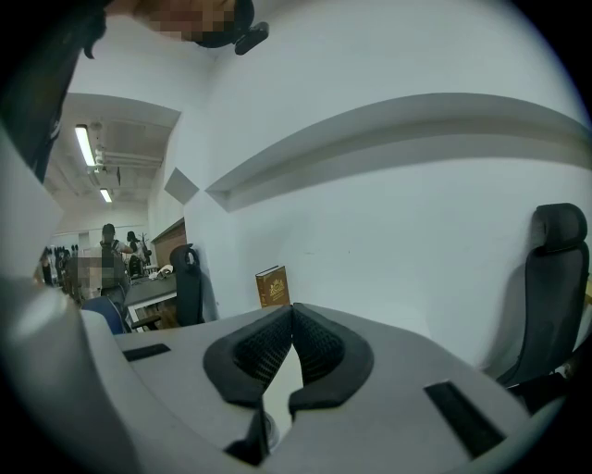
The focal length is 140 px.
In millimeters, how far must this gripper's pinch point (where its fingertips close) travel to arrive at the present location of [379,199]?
482

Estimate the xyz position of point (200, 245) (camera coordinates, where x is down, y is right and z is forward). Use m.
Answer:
(0.071, -0.614, 0.791)

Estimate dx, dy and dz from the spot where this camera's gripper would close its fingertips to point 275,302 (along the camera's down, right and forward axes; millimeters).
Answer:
(259, -90, 498)

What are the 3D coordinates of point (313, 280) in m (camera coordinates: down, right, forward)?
(0.210, 0.077, 0.614)

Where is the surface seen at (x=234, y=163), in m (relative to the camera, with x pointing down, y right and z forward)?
(-0.336, -0.291, 0.585)

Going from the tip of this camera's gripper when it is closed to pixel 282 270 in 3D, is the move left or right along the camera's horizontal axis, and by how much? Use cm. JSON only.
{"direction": "left", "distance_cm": 6.0}

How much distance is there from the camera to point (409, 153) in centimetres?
36.2

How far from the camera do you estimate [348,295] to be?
20.98 inches

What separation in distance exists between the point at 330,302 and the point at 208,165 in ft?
3.32

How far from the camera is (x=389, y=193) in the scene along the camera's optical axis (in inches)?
16.53

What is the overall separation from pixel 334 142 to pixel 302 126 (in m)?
0.16

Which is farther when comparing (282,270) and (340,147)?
(282,270)

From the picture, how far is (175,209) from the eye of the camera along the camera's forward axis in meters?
1.28

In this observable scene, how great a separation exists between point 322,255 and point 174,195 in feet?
3.82

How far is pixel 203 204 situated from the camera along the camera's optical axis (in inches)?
30.01

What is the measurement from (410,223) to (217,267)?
99.3 cm

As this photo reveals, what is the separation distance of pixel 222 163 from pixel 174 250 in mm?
678

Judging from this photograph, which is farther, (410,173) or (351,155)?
(351,155)

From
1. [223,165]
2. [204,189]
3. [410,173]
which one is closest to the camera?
[410,173]

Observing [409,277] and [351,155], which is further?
[351,155]

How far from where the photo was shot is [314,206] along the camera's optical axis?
0.57 meters

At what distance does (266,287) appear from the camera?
22.64 inches

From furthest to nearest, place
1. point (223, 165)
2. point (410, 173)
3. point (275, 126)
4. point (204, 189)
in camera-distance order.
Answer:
point (204, 189) → point (223, 165) → point (275, 126) → point (410, 173)

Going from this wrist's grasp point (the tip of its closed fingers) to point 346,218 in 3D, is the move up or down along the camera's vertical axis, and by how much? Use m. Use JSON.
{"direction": "up", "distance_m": 0.116}

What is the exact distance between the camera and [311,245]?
0.60 metres

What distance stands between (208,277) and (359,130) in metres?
1.06

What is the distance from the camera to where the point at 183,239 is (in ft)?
4.98
